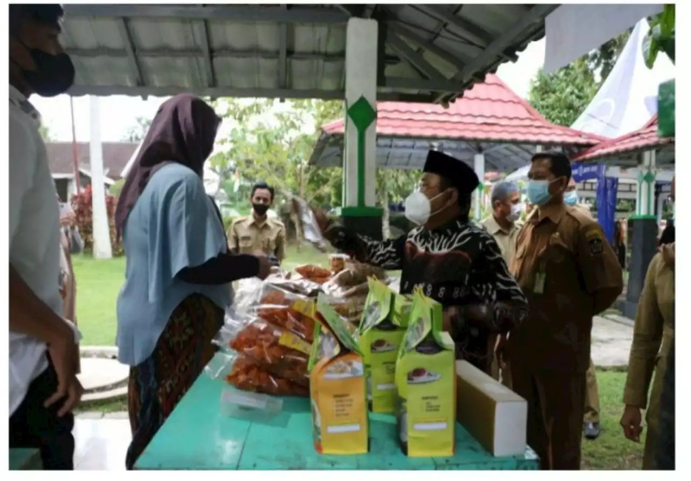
Operator: The cracker package located at 426,384 — how wide is it in reality?
Robot: Approximately 0.1 m
Operator: How long is the cracker package located at 426,384, measured along its longest visible side?
Robot: Approximately 0.3 m
